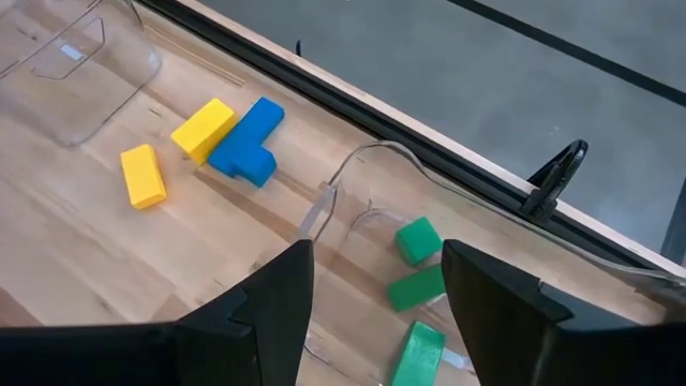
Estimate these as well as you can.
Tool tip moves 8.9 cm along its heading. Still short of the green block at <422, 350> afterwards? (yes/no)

yes

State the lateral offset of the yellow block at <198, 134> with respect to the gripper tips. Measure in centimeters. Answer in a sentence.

The side-to-side move that centers the gripper on the yellow block at <198, 134> is 15.9 cm left.

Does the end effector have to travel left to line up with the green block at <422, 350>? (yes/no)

no

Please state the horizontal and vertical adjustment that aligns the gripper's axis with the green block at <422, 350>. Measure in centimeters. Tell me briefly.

Go 4.8 cm right and 16.3 cm down.

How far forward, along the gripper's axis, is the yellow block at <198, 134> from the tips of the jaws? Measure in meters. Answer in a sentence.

Looking down the gripper's axis, the fingertips are behind the yellow block at <198, 134> by 0.242 m.

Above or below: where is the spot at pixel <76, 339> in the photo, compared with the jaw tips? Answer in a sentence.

The spot at pixel <76, 339> appears below the jaw tips in the photo.

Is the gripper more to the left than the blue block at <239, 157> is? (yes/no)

no

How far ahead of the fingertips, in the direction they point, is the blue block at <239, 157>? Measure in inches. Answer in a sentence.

The blue block at <239, 157> lies ahead of the gripper tips, along the gripper axis, by 8.9 in.

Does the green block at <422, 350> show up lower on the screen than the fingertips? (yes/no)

Yes.

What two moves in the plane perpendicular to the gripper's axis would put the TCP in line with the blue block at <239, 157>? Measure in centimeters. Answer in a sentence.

It's 11.7 cm left and 2.7 cm down in the gripper's frame.

